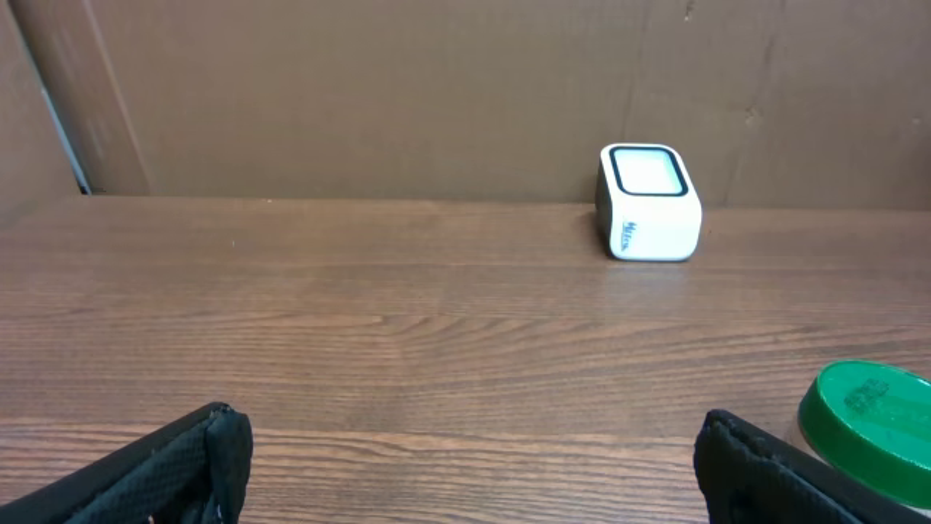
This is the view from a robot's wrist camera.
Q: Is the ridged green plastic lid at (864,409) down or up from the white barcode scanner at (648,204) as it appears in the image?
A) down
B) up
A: A
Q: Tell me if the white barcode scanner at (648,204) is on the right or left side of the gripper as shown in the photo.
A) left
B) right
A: B
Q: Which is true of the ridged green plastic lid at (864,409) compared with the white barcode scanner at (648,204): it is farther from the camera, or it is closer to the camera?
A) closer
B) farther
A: A
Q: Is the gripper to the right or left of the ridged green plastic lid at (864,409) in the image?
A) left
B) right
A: A
